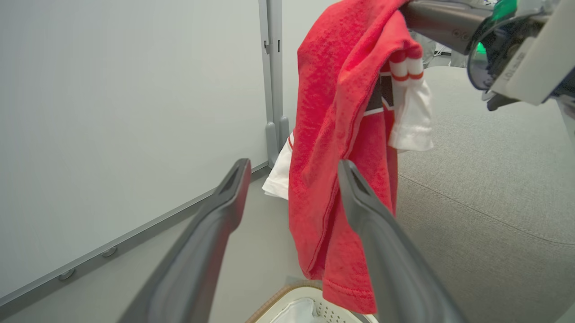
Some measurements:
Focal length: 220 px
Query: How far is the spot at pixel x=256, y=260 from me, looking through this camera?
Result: 602 mm.
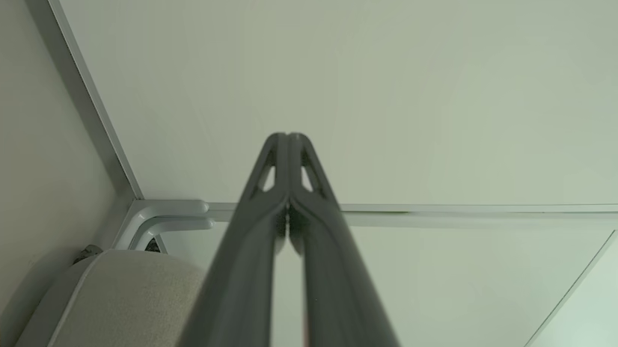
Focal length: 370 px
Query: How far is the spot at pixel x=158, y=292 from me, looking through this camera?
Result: 619 mm.
